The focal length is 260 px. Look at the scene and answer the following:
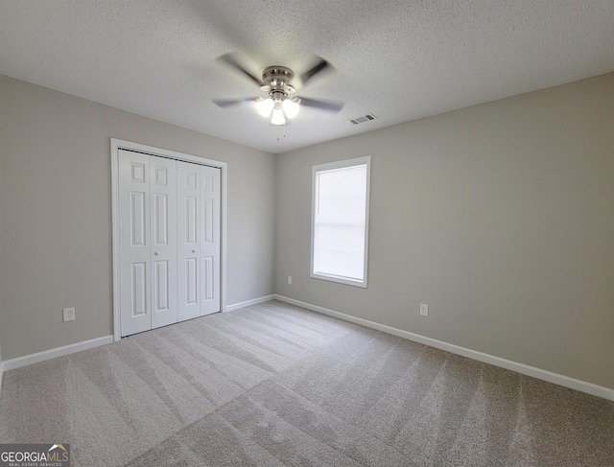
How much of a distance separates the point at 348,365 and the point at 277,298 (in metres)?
2.35

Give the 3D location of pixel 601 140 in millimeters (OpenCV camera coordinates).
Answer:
(2388, -756, 2072)

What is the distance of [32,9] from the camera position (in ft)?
4.97

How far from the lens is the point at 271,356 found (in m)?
2.64

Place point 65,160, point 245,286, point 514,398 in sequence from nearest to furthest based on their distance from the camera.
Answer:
point 514,398
point 65,160
point 245,286

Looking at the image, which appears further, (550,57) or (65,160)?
(65,160)

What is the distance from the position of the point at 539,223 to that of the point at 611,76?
1.23 metres

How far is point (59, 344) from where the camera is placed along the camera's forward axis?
8.38 feet

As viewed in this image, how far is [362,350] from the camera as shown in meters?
2.81

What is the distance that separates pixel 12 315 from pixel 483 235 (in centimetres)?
453

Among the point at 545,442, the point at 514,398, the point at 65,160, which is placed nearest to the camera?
the point at 545,442

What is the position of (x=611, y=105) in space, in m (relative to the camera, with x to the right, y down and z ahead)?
(2.42, -1.01, 2.03)

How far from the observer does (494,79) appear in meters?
2.15

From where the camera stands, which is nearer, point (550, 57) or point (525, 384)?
point (550, 57)

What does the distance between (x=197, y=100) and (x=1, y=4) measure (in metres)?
1.31

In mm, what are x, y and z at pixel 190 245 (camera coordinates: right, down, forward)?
(-1641, 176, 3592)

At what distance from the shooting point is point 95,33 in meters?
1.71

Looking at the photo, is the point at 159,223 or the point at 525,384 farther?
the point at 159,223

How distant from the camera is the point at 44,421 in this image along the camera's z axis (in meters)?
1.71

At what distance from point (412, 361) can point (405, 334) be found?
0.56 metres

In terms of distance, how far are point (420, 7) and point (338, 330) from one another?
3.19m

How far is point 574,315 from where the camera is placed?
2188 mm

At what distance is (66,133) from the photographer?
2559 millimetres
